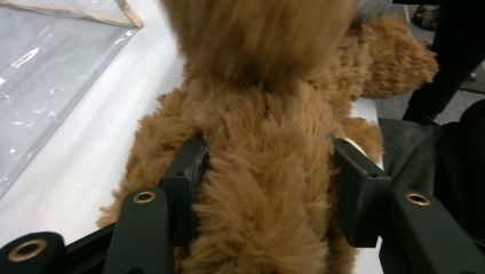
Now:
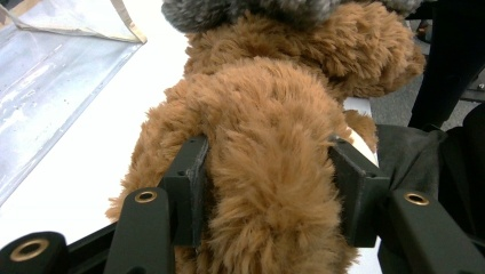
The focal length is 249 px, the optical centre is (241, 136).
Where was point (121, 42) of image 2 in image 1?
[115, 26]
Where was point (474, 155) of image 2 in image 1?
[470, 154]
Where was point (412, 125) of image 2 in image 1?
[407, 117]
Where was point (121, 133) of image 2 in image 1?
[120, 127]
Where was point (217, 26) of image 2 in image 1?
moved
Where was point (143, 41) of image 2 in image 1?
[139, 26]
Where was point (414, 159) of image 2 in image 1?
[411, 154]
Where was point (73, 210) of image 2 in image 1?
[73, 210]
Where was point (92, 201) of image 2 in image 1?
[92, 200]
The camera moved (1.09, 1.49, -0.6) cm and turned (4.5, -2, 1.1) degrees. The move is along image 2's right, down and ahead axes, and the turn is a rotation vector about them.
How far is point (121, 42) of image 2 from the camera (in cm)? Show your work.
In image 1: (115, 26)
Lens distortion: small
Corrected for the turn = (115, 26) rotated by (-4.5, 2, -1.1) degrees = (127, 52)
Shift in y = 52 - 42 = 10 px
Pixels from centre = 52 - 136 = -84 px
Depth = (focal length * move down - pixels from centre * move ahead) / shift = (249 * 1.49 - (-84) * (-0.6)) / 10 = (371.01 - 50.4) / 10 = 320.61 / 10 = 32.1 cm
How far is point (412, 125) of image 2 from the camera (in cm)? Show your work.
In image 1: (407, 117)
Lens distortion: small
Corrected for the turn = (407, 117) rotated by (-4.5, 2, -1.1) degrees = (419, 133)
Shift in y = 133 - 125 = 8 px, too small to triangulate
Depth by eye ≈ 49.8 cm
